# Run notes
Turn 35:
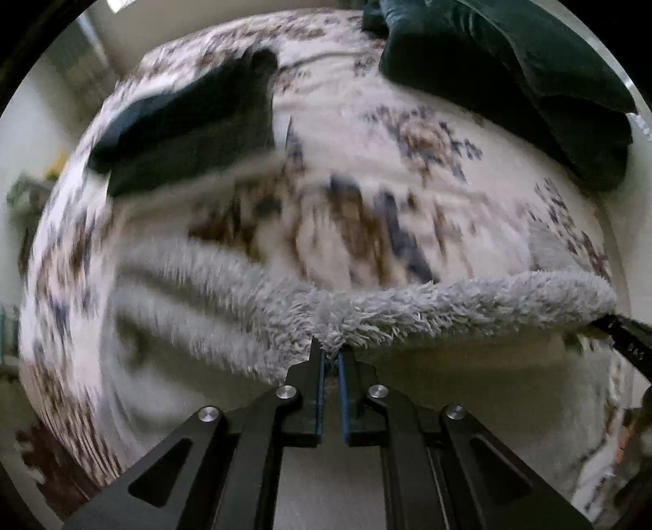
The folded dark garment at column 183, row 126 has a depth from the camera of 28.2 cm.
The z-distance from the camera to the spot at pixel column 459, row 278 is 34.1 cm.
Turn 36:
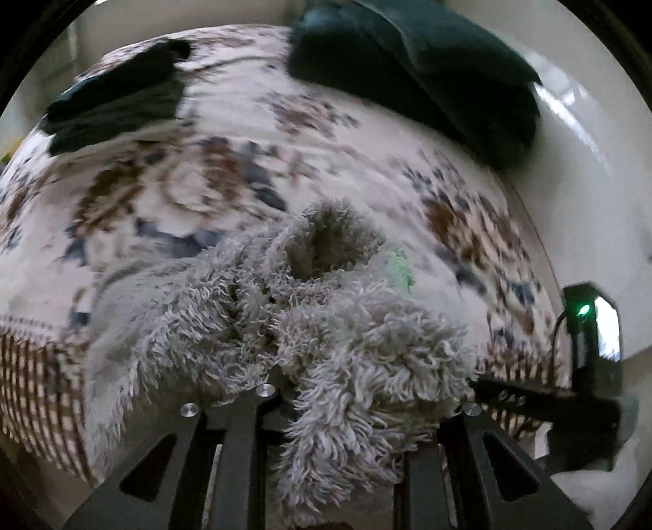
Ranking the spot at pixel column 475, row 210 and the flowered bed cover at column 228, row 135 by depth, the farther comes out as the spot at pixel column 475, row 210.
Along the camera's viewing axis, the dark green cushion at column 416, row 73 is 45.0 cm out.
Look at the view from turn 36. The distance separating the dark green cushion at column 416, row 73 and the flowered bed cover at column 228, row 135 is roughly 47.6 cm.
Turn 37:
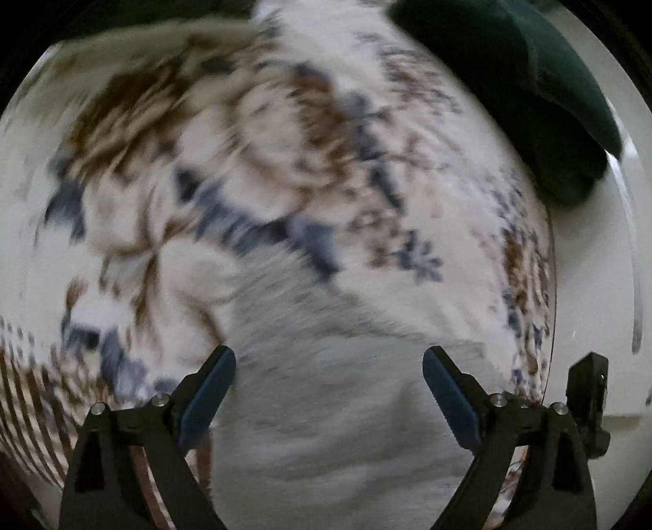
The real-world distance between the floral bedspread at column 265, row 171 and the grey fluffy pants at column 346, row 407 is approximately 21.5 cm.
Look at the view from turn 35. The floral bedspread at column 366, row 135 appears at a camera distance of 43.2 cm.
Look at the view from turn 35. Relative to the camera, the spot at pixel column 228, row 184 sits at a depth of 38.1 cm.
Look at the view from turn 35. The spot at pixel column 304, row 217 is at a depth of 37.4 cm.
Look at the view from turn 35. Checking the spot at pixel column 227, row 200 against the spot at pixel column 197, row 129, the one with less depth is the spot at pixel column 197, row 129.
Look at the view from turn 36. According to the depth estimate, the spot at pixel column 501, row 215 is 50.0 cm from the camera.
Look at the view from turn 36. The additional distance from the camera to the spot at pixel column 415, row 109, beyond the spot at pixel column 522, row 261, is 11.4 cm.
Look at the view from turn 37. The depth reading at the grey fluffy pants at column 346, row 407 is 19.5 cm.
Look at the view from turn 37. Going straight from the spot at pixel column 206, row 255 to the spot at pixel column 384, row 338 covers 17.2 cm.
